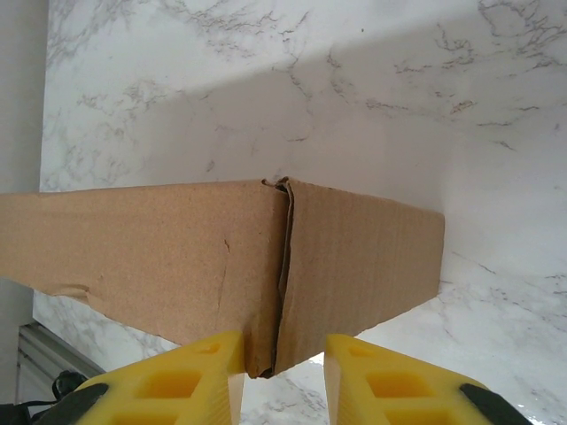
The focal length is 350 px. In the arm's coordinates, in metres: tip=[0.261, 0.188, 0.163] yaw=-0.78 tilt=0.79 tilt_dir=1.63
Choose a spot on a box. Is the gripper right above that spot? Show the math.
Box: pixel (288, 263)
Spot straight below the gripper: (286, 349)
Gap right in the image ≈ 0.003 m
Gap up in the image ≈ 0.024 m
Image right, in the arm's axes = (cos(yaw), sin(yaw)) = (cos(-0.78), sin(-0.78)) = (0.711, -0.703)
Image up, in the arm's axes = (-sin(yaw), cos(yaw)) = (0.703, 0.711)
Move = gap right × image right + gap up × image up = 0.003 × (0.711, -0.703) + 0.024 × (0.703, 0.711) = (0.019, 0.015) m
New position = tip + move = (0.261, 0.188) + (0.019, 0.015) = (0.280, 0.203) m
Length of the move = √(0.019² + 0.015²) = 0.024 m
Lined up (within 0.02 m)? 0.024 ≥ 0.02, so no
